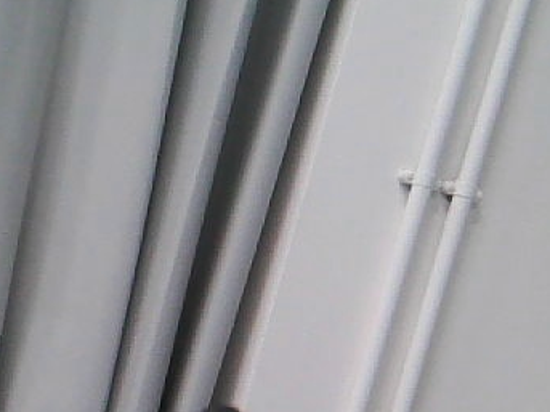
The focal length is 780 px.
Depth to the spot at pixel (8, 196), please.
28.2 inches.
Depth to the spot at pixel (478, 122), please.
32.2 inches.
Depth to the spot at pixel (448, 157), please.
32.4 inches.
